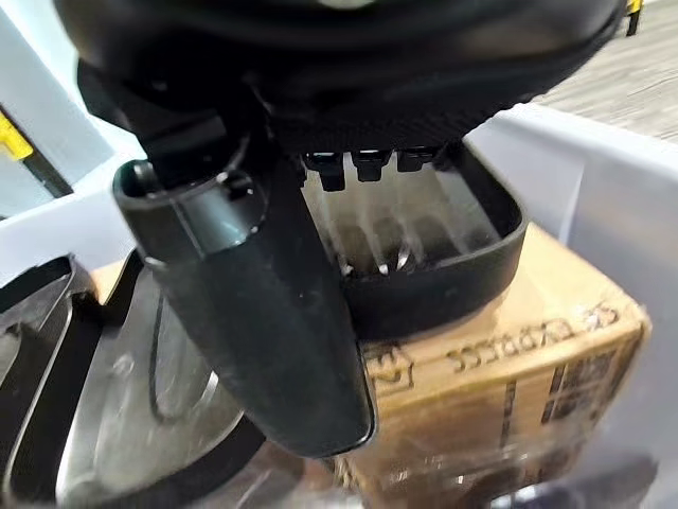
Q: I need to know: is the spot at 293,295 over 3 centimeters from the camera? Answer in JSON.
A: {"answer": true}
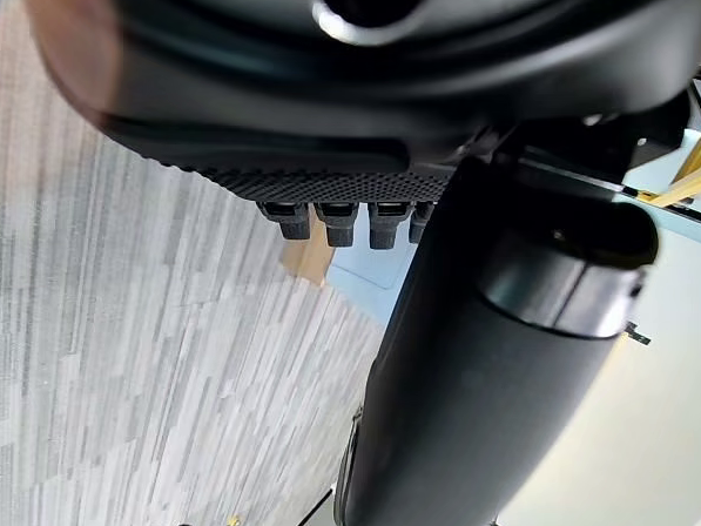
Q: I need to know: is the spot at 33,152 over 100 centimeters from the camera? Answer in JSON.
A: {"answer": false}
